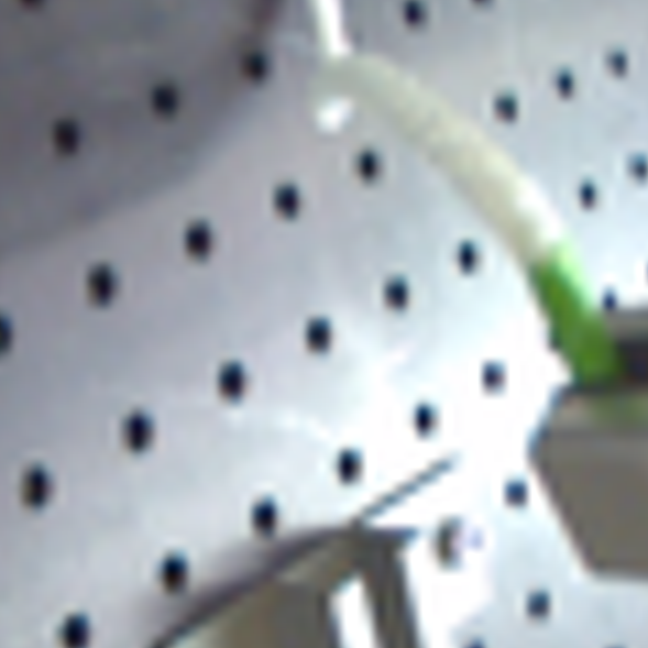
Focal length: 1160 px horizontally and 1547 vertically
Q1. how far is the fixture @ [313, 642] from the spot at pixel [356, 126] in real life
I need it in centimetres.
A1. Approx. 9.3 cm

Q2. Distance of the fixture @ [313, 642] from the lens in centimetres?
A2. Approx. 24.3 cm

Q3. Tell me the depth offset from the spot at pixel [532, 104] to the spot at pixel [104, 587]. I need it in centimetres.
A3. Approx. -7.5 cm

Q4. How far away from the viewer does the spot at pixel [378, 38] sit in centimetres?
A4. Approx. 28.1 cm

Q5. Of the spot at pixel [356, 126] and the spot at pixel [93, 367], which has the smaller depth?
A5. The spot at pixel [93, 367]

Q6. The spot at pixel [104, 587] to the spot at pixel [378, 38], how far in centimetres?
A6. Approx. 12.0 cm

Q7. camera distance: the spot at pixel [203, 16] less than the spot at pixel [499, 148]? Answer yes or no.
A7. Yes

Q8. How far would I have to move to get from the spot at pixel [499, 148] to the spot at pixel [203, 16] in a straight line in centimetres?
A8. Approx. 8.9 cm

